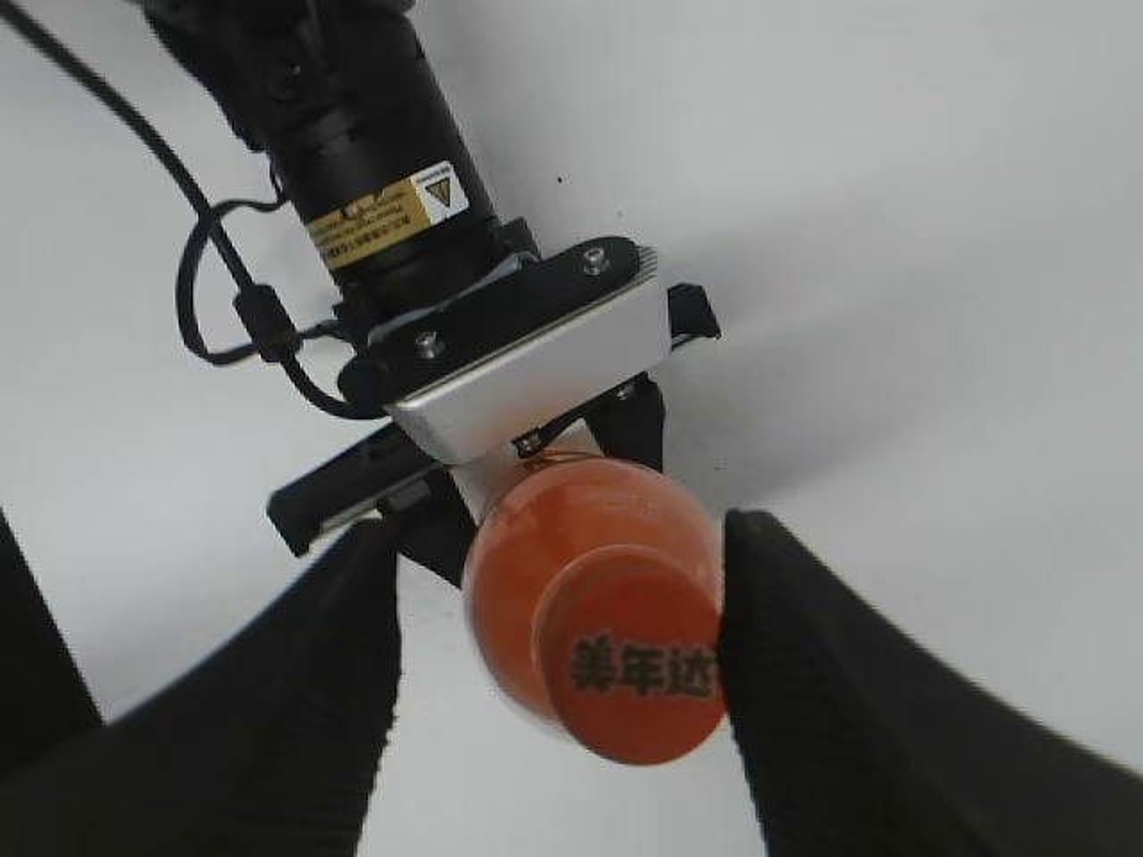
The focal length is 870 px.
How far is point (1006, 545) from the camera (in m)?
0.368
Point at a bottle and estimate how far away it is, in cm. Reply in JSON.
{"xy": [593, 570], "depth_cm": 13.2}
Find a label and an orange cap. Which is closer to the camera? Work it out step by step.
Label: at (431, 197), depth ≈ 25.1 cm
Orange cap: at (629, 632), depth ≈ 12.7 cm
Depths: 12.7 < 25.1
Answer: orange cap
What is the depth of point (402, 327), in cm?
20.7
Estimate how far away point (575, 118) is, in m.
0.379
